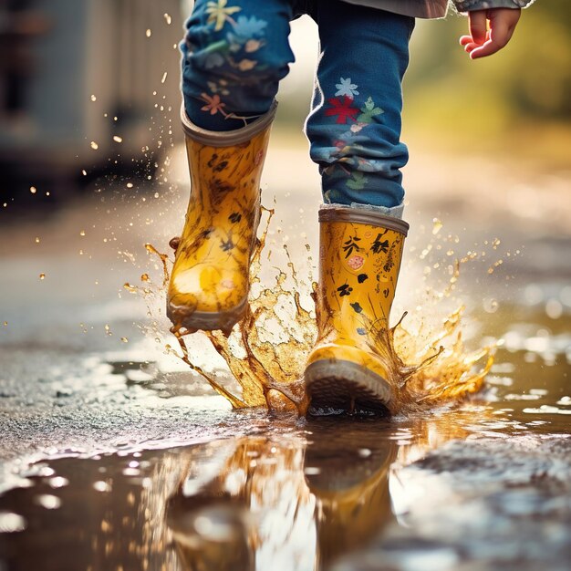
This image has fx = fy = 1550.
Please check if the yellow rubber boot at pixel <218, 225>'s width goes beyond 0.1 feet. Answer in JSON.
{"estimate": true}
